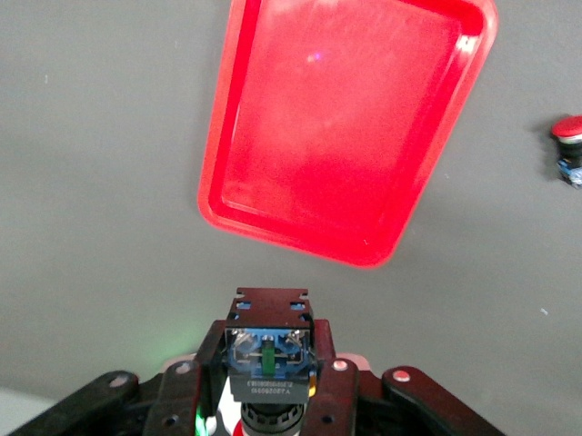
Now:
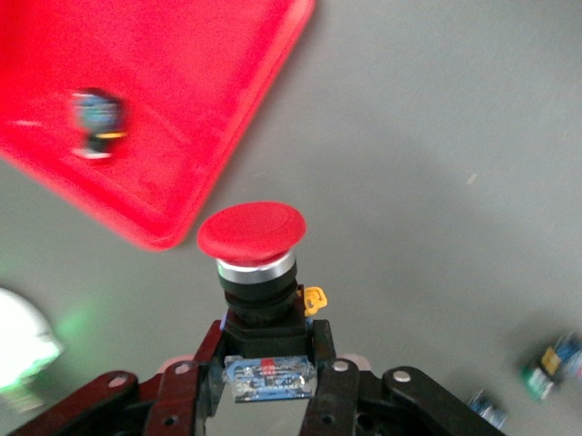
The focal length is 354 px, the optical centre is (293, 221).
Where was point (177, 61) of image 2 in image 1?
[371, 108]
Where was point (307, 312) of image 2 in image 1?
moved
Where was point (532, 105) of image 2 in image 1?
out of view
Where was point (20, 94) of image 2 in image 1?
[232, 177]
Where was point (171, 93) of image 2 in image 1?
[367, 135]
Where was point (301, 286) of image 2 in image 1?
moved
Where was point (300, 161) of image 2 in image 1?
[486, 154]
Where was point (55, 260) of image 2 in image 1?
hidden
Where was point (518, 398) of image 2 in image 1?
out of view
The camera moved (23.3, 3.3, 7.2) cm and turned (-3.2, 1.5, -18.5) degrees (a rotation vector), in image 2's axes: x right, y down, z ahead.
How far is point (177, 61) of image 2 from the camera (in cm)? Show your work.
Same point in image 1: (371, 108)
Lens distortion: small
With the camera's turn undone = (371, 108) rotated by (3.2, -1.5, 18.5) degrees = (398, 117)
Shift in x = 398 - 177 = 221 px
Pixels from centre = 398 - 293 = 105 px
Depth = (focal length · move right - pixels from centre · move ahead) / shift = (354 · 23.3 - 105 · 7.2) / 221 = (8248.2 - 756) / 221 = 7492.2 / 221 = 33.9 cm
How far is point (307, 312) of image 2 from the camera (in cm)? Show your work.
Same point in image 1: it moved, so can't triangulate
Depth ≈ 15.5 cm
